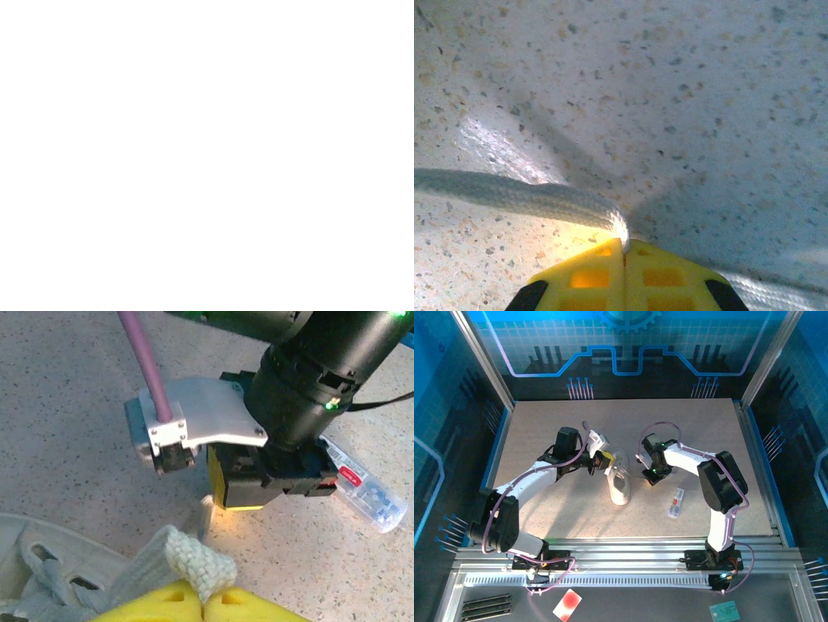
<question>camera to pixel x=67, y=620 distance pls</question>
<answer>17.5 centimeters.</answer>
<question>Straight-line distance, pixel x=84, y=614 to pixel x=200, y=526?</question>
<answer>My estimate is 13.8 centimeters.</answer>
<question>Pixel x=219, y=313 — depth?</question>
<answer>Approximately 15.6 centimeters.</answer>
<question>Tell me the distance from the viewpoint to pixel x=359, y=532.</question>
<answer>The depth is 33.7 centimeters.</answer>
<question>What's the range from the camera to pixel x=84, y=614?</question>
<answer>I'd say 17.3 centimeters.</answer>
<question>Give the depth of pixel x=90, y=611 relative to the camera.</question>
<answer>The camera is 17.3 centimeters from pixel x=90, y=611.</answer>
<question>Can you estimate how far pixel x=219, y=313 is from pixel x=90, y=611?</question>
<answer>Just about 15.1 centimeters.</answer>
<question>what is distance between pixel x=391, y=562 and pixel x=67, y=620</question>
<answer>Best guess: 28.0 centimeters.</answer>
